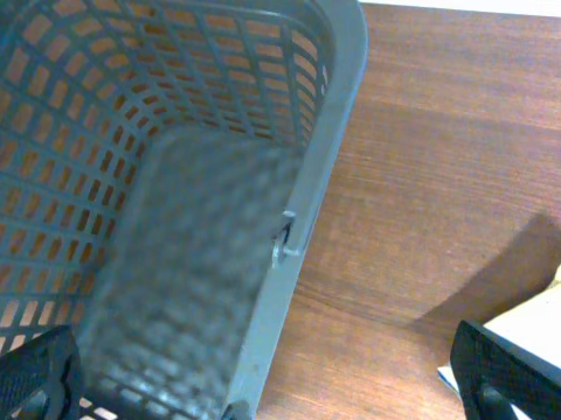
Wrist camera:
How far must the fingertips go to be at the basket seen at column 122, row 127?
Distance is 42.8 cm.
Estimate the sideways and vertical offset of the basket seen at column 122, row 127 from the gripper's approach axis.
Go 17.6 cm left and 4.0 cm down.
